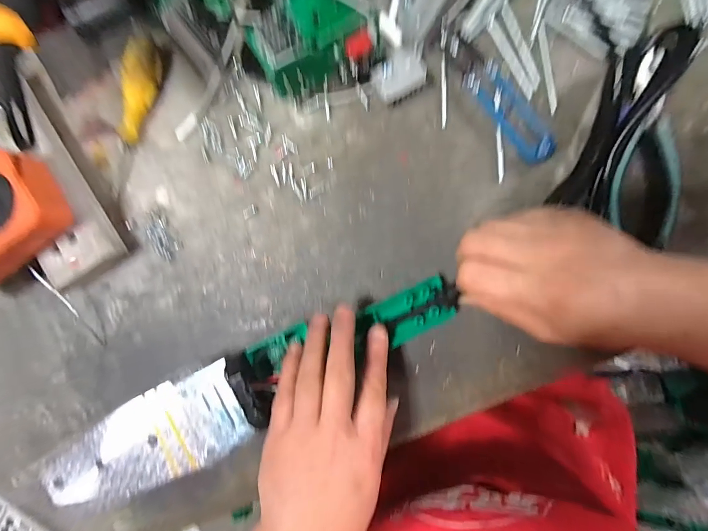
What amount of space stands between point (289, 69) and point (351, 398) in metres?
0.221

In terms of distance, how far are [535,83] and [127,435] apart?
0.395m

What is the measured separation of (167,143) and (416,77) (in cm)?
19.8

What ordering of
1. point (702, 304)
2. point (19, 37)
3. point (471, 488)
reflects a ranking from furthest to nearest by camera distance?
point (471, 488) → point (702, 304) → point (19, 37)

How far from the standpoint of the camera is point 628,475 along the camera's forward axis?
1.566 feet

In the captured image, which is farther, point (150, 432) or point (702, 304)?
point (150, 432)

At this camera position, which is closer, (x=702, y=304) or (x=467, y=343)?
(x=702, y=304)

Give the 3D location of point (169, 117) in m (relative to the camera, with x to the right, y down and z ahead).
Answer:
(-0.148, -0.118, 0.279)

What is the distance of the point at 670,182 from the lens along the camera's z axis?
0.255 metres

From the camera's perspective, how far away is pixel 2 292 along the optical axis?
0.922 ft

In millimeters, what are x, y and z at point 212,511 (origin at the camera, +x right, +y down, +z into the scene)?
(-121, 211, 292)

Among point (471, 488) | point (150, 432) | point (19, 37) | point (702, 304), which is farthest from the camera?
point (471, 488)

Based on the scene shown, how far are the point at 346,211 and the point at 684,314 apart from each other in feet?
0.683

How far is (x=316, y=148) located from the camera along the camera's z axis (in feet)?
0.910

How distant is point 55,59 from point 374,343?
33.2 cm

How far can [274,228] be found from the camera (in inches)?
11.08

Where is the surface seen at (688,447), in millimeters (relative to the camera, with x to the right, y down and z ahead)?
(693, 380, 785)

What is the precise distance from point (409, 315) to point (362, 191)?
100mm

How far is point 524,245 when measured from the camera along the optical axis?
213 mm

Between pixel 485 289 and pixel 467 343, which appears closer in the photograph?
pixel 485 289

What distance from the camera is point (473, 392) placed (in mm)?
278

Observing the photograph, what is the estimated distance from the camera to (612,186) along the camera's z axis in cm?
25.6

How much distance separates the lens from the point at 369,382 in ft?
0.766
